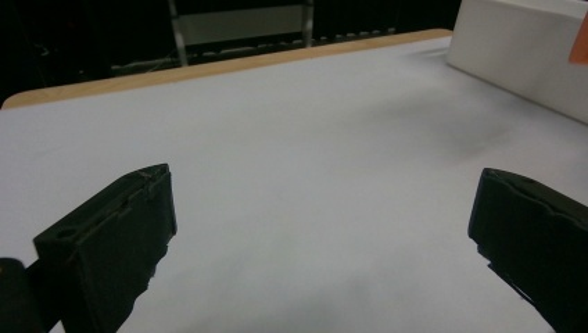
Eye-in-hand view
Question: At what distance from the camera does point x=107, y=254 appear in millimeters?
Answer: 61 millimeters

Question: So how far is point x=499, y=314 from point x=387, y=111 in millimeters?
Answer: 223 millimeters

Question: How far is point x=387, y=111 from where the picture was taken in millimeters?
Answer: 336 millimeters

Question: Compute the depth of point x=300, y=33 in camera coordinates. I need it in millimeters.
Answer: 1851 millimeters

